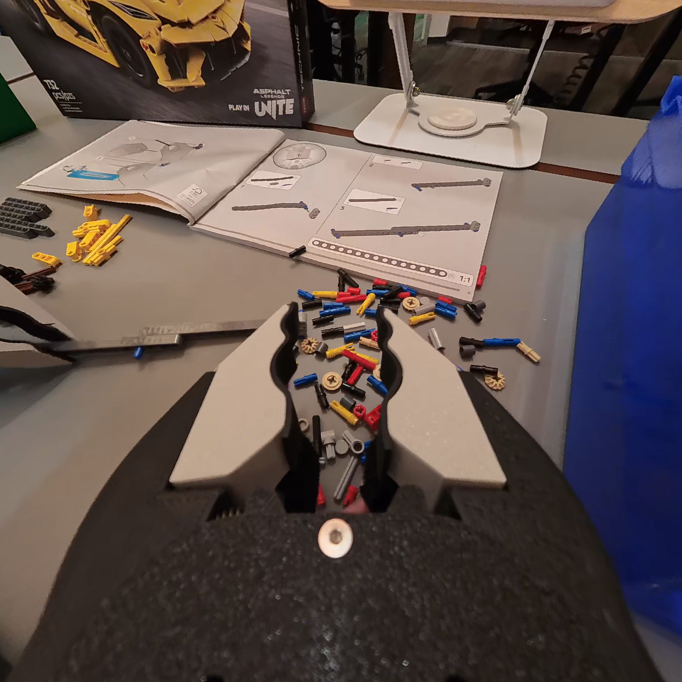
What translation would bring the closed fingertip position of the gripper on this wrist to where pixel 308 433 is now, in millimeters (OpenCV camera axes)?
(-19, 71, 21)

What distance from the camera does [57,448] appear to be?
17.3 cm

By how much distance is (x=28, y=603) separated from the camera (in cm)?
13.4

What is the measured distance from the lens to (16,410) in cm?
18.7

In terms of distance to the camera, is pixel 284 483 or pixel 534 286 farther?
pixel 534 286

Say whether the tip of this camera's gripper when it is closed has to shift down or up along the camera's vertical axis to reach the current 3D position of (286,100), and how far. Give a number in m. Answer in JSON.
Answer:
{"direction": "up", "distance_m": 0.297}

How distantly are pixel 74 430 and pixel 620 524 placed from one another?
0.908ft

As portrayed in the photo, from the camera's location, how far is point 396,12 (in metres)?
0.285

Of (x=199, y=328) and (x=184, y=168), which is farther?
(x=184, y=168)

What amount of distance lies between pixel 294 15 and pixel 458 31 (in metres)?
3.756

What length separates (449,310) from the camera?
212 millimetres

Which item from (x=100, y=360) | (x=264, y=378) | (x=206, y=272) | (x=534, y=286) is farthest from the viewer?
(x=206, y=272)

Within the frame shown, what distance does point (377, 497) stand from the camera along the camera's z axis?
0.496ft

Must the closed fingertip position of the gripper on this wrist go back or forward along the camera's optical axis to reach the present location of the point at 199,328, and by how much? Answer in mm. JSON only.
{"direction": "forward", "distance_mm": 57}

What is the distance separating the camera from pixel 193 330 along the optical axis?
20.8cm

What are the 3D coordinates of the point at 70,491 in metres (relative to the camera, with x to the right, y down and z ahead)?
(-0.151, 0.084, 0.160)

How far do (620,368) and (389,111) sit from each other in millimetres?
441

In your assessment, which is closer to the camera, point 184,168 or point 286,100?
point 184,168

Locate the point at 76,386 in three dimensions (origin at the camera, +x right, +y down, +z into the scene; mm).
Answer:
(-180, 31, 195)

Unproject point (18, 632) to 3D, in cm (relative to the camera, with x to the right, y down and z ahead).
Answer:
(-14.5, 13.1, 12.9)

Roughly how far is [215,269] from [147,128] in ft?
1.100

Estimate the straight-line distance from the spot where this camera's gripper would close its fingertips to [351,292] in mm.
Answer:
80

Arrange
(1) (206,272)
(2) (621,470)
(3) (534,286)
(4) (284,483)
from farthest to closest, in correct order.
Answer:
(1) (206,272) → (3) (534,286) → (4) (284,483) → (2) (621,470)

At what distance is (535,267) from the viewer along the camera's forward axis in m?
0.238

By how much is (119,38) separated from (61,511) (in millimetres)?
516

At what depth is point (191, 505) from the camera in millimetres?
58

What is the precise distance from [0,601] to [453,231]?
1.205ft
